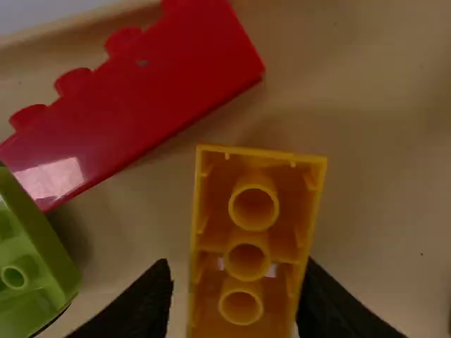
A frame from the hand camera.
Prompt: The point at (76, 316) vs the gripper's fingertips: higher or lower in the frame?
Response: The point at (76, 316) is lower in the frame.

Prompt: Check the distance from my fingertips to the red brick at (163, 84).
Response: Right now, the red brick at (163, 84) is 6.5 cm from the gripper tips.

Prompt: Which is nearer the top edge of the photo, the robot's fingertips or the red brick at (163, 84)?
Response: The red brick at (163, 84) is nearer the top of the photo than the robot's fingertips.

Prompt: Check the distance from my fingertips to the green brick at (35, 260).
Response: Right now, the green brick at (35, 260) is 6.5 cm from the gripper tips.

